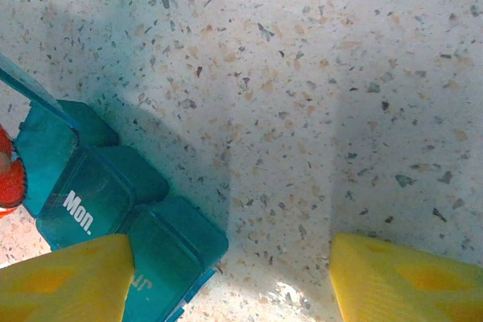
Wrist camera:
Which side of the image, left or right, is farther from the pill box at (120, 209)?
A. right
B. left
A
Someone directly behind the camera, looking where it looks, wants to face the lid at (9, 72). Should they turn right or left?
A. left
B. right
A
